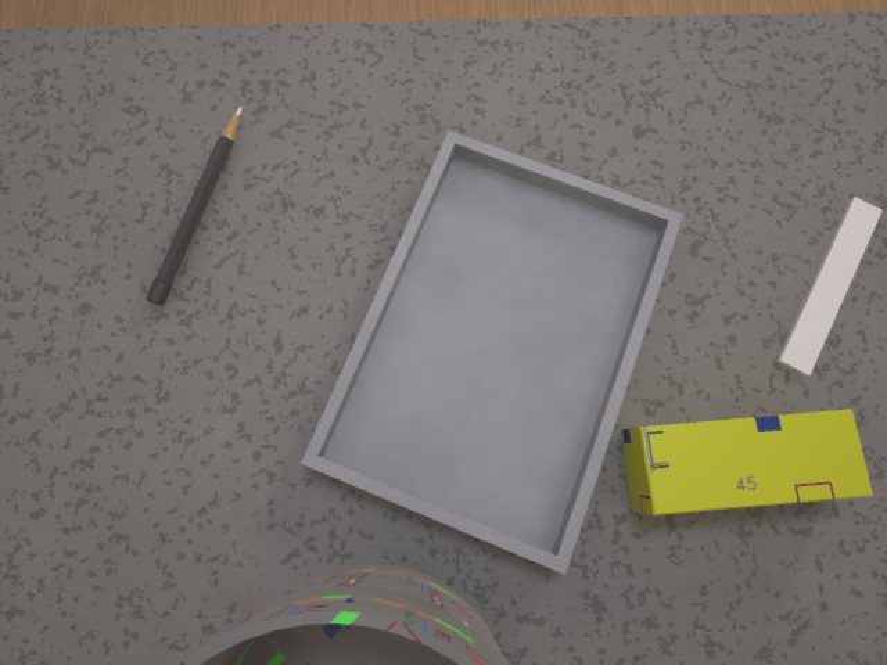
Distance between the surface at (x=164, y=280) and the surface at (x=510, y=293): 173 mm
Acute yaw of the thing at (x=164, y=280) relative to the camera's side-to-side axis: 73°
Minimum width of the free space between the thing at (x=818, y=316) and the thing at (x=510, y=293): 69 mm
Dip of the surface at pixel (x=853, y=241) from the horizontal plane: 0°
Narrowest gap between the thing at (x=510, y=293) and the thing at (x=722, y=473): 7 mm
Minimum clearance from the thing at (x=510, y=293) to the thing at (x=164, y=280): 99 mm
